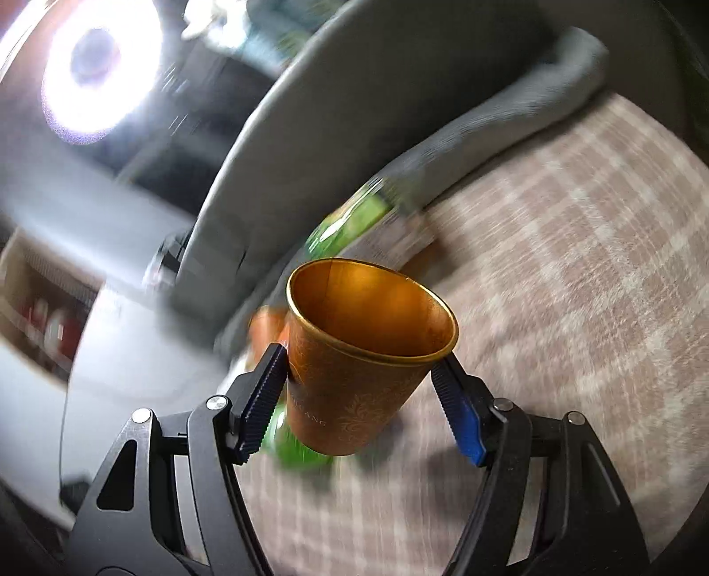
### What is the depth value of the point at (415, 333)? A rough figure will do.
Close to 5 inches.

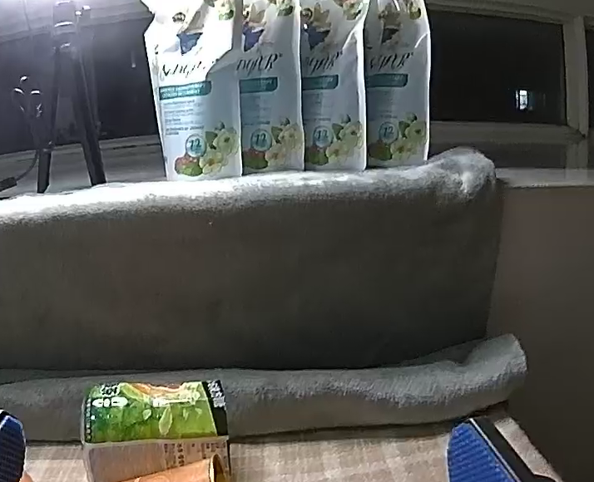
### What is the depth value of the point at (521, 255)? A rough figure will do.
Close to 17 inches.

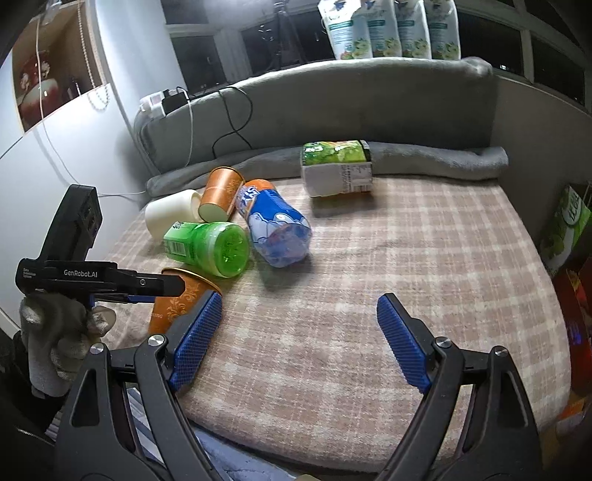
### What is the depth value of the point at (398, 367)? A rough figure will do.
Close to 6 inches.

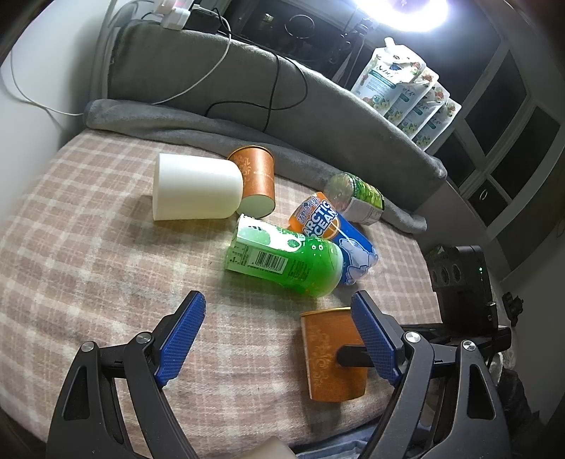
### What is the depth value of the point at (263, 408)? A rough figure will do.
Close to 6 inches.

